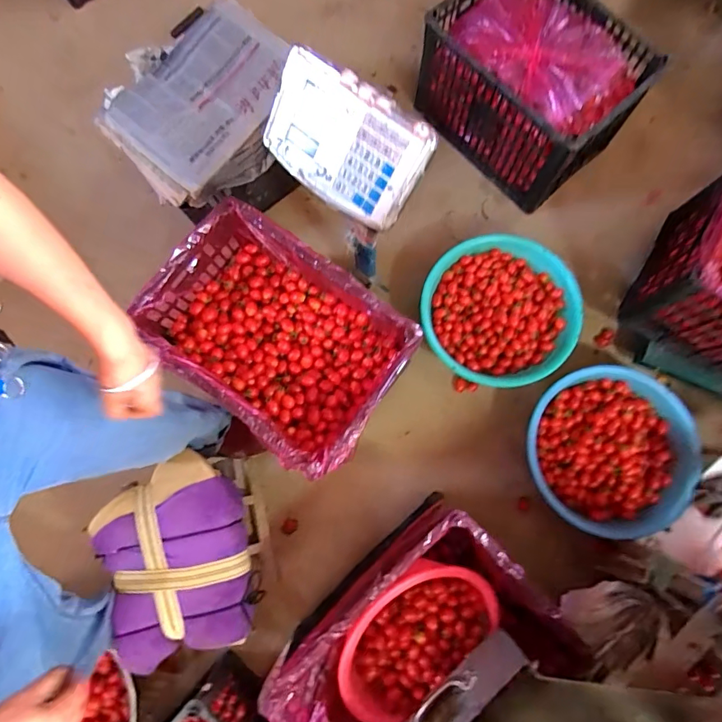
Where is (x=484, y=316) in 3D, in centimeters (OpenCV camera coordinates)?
(31.4, -11.5, 112.1)

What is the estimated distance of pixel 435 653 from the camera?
0.94 m

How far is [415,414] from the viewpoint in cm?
121.0

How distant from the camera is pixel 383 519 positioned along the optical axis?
3.797 ft

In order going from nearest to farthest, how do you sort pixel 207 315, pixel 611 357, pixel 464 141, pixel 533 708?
pixel 533 708
pixel 207 315
pixel 611 357
pixel 464 141

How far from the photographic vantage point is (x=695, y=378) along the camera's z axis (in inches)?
43.70

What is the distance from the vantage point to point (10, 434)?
20.95 inches

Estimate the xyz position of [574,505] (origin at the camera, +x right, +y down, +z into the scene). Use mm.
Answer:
(502, 339, 1047)

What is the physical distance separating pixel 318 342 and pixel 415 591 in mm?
581

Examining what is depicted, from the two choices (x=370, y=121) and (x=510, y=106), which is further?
(x=510, y=106)

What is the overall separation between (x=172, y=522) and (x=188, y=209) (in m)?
0.72

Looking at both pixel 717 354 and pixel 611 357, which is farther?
pixel 611 357

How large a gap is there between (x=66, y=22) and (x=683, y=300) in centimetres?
221.9

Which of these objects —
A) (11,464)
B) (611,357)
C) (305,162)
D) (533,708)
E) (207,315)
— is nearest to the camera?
(11,464)

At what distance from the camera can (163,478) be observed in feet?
3.08

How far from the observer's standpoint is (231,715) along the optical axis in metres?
0.97

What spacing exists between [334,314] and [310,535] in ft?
1.89

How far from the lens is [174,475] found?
936 mm

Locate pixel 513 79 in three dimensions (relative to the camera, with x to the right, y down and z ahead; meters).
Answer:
(0.384, -0.710, 1.098)

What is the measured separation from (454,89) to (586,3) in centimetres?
38.9

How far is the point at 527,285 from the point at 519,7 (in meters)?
0.74

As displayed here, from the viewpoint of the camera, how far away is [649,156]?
1418 millimetres

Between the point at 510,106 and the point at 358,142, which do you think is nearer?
the point at 358,142
